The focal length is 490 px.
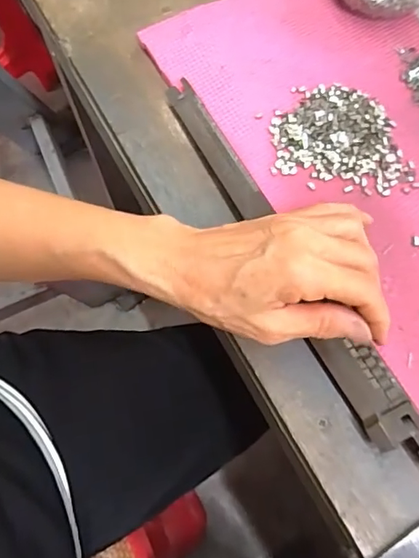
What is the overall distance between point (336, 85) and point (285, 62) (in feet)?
0.15

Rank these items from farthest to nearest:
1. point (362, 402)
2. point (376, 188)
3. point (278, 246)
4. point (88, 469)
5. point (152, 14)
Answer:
1. point (88, 469)
2. point (152, 14)
3. point (376, 188)
4. point (362, 402)
5. point (278, 246)

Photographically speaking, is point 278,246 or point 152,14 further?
point 152,14

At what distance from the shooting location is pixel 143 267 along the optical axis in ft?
0.95

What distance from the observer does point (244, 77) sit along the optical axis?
38.1cm

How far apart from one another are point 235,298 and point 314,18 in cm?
27.8

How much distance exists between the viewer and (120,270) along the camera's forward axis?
0.29m

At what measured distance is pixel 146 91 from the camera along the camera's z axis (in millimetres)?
386

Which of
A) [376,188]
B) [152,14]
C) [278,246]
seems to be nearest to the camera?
[278,246]

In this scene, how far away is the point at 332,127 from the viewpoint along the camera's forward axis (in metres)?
0.36

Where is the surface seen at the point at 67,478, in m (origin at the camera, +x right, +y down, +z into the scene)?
(-0.125, 0.172, 0.459)

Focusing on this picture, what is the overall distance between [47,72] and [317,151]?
1003 mm

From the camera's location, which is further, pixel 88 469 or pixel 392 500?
pixel 88 469

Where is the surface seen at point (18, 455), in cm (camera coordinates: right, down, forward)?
(-15.0, 13.6, 40.7)

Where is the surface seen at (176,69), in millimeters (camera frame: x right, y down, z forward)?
(-27, -170, 380)

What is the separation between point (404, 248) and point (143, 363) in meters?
0.30

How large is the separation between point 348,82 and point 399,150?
0.07 meters

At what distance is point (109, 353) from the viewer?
1.745ft

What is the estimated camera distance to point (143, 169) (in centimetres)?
37.4

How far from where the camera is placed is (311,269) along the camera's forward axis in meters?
0.26

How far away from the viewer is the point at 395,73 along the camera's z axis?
386mm

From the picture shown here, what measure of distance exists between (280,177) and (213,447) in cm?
30.5

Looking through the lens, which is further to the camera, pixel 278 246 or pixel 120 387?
pixel 120 387
